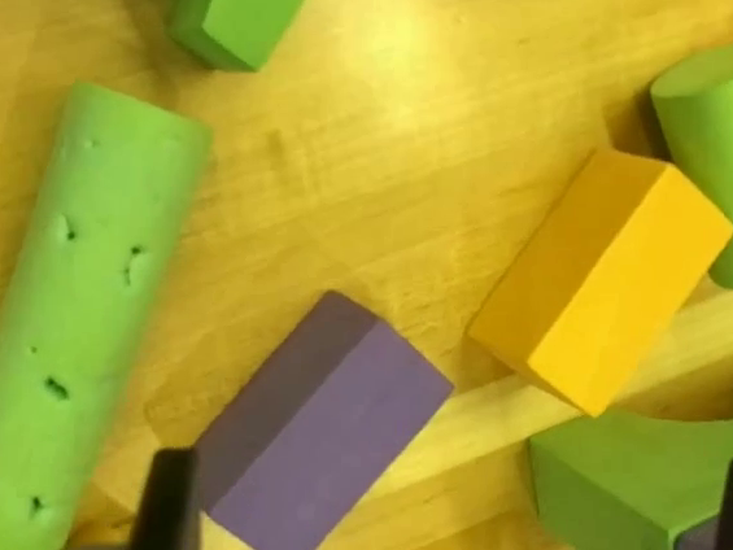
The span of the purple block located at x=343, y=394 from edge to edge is 0.049 m.
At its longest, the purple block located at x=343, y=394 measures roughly 0.073 m.
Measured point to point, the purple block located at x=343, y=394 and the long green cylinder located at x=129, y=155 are 0.088 m apart.
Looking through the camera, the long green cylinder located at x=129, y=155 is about 0.228 m away.
